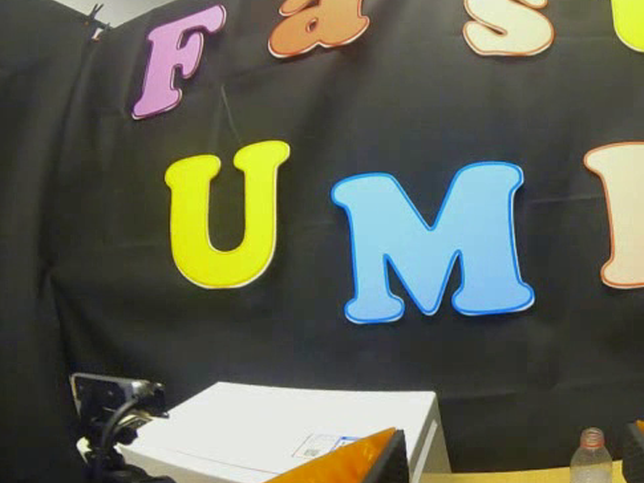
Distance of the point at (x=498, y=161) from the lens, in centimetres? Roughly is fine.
70
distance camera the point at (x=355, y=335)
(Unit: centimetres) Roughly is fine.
79
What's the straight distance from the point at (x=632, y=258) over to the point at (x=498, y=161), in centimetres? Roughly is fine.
32
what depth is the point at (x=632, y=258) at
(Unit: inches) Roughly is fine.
23
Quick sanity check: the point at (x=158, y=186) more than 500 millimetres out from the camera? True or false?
True.
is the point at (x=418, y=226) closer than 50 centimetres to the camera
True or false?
False.
